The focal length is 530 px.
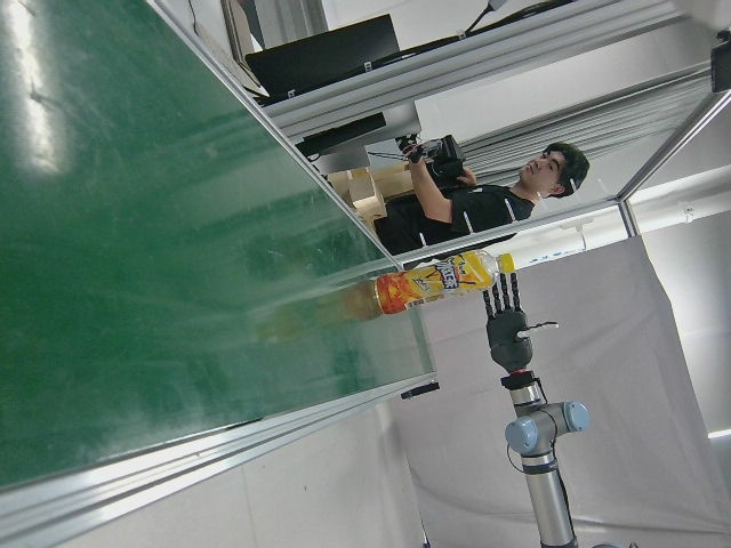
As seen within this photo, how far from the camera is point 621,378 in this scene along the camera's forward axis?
5.376 feet

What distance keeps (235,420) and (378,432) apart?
1252 mm

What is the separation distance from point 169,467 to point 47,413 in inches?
2.47

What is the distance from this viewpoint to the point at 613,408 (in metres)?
1.628

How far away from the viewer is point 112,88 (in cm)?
23.1

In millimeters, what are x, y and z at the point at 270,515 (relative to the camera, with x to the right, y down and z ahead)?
(-134, 333, 724)

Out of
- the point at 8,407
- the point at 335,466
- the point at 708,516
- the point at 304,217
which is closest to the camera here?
the point at 8,407

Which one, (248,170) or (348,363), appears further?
(348,363)

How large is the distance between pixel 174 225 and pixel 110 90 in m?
0.064

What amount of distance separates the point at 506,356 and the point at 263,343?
1170mm

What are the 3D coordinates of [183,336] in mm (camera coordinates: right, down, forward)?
(-82, 28, 236)

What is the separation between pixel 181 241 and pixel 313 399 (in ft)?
0.616

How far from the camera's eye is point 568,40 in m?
0.688

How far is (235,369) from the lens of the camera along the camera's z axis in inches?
10.98

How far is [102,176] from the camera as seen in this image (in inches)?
8.16

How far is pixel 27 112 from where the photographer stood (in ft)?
0.578

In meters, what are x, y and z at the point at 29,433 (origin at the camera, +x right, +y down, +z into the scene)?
(-0.095, 0.045, 0.147)

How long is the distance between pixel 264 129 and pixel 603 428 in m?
1.552

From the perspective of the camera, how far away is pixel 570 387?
1666 mm

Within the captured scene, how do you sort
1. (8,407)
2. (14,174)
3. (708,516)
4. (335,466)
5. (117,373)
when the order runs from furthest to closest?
(708,516) > (335,466) > (117,373) > (14,174) > (8,407)

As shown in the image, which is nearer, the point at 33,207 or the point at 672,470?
the point at 33,207

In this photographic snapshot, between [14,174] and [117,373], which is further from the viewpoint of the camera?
[117,373]

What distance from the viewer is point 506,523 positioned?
1641 millimetres
